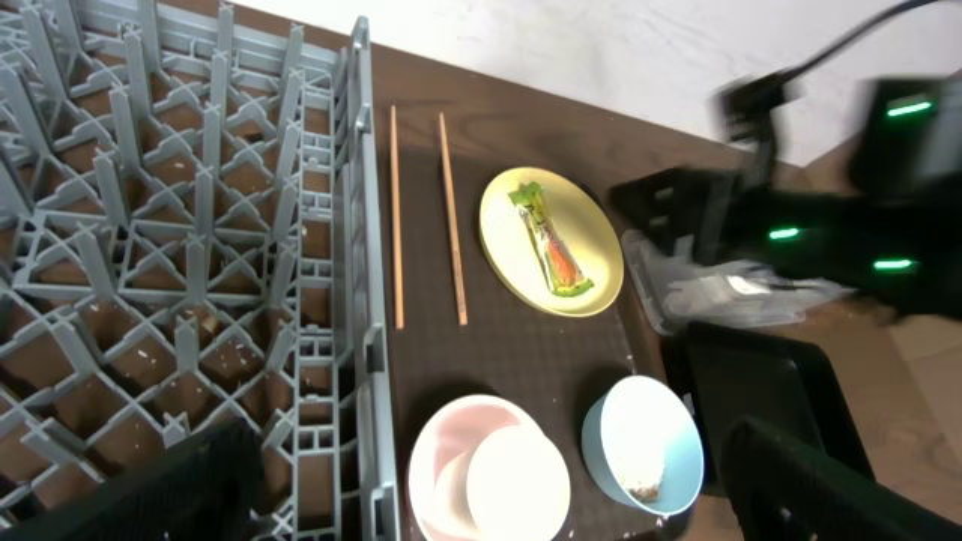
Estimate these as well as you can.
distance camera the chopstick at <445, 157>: ~51.6 cm.
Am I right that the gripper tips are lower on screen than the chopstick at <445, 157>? Yes.
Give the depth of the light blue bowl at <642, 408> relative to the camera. ~47.8 cm.
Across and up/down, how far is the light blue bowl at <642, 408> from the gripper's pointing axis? Right by 15.5 cm and down by 25.9 cm.
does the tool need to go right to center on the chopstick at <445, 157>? No.
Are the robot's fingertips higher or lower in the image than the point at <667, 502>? Higher.
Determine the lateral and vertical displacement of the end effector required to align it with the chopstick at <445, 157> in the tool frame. Left by 4.2 cm and down by 4.6 cm.
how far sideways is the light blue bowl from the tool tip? Right by 15.5 cm.
